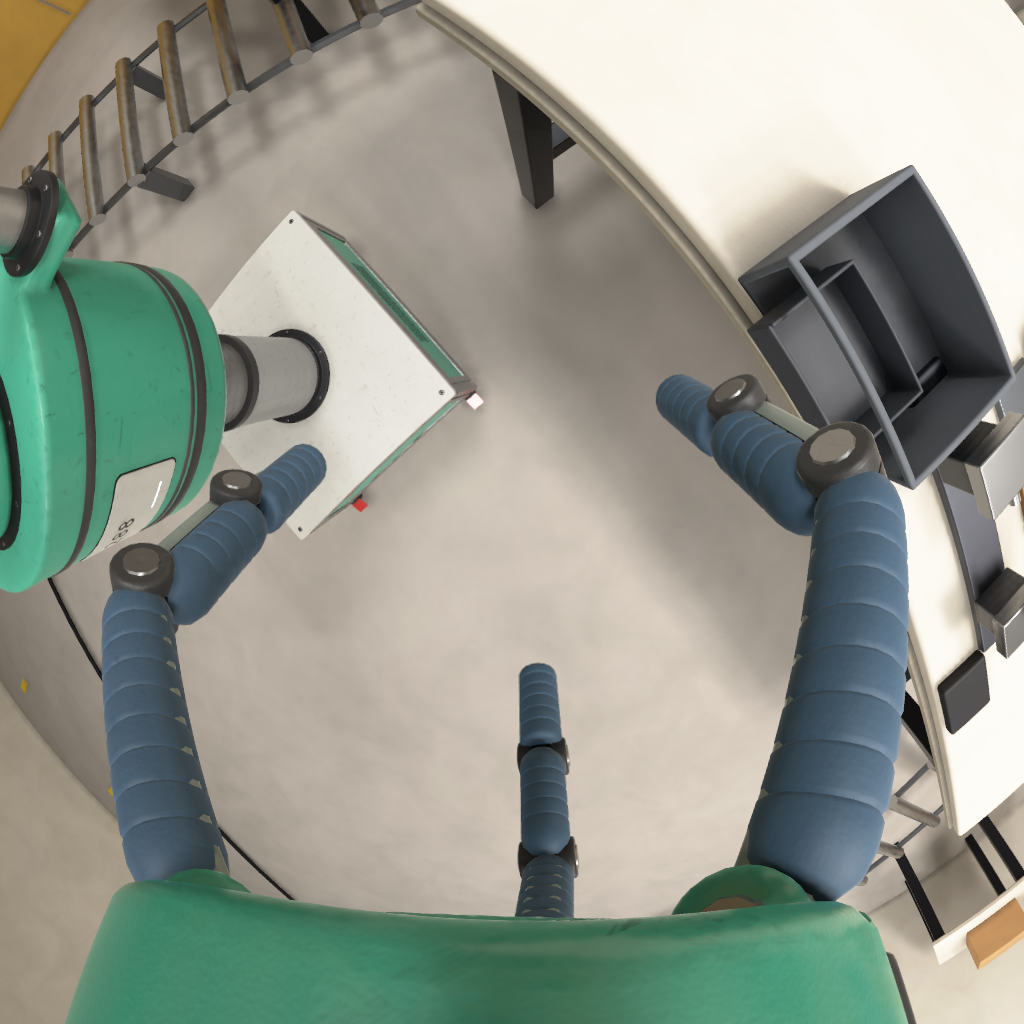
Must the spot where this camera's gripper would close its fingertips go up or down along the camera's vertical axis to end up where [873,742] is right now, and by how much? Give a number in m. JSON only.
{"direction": "down", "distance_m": 0.019}

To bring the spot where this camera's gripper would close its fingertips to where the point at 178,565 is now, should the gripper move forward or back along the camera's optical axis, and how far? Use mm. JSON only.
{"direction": "back", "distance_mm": 83}

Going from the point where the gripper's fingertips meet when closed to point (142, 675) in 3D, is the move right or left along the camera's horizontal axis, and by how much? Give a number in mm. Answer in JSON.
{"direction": "left", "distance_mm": 58}

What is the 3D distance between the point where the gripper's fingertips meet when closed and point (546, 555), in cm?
115.2

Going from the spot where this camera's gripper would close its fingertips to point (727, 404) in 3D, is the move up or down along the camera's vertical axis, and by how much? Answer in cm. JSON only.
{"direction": "up", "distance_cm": 3.0}

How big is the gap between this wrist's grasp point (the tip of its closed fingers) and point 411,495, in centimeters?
116.0

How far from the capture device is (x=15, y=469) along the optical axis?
25.2 centimetres

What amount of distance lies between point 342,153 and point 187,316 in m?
0.989

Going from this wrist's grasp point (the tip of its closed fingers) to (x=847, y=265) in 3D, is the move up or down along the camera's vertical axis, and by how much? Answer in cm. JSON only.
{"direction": "up", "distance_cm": 21.2}

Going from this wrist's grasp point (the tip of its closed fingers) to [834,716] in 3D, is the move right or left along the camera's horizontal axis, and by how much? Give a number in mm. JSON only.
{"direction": "right", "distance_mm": 36}

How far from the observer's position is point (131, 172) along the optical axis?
811 mm

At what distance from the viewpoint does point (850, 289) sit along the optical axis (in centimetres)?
33.3

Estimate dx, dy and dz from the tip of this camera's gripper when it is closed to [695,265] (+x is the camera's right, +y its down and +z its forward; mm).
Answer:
(183, -248, 247)

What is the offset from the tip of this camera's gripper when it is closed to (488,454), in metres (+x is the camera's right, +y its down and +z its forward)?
(-0.058, -0.153, 1.075)

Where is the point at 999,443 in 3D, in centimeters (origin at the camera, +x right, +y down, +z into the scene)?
(45.4, -6.4, 28.6)

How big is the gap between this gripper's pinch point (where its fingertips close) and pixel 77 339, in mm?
396

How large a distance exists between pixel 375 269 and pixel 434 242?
0.557ft

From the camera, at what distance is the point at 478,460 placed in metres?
1.249

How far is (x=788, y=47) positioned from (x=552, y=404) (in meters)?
0.954

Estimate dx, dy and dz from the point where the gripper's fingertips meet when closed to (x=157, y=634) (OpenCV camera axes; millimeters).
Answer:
(-62, 17, -97)
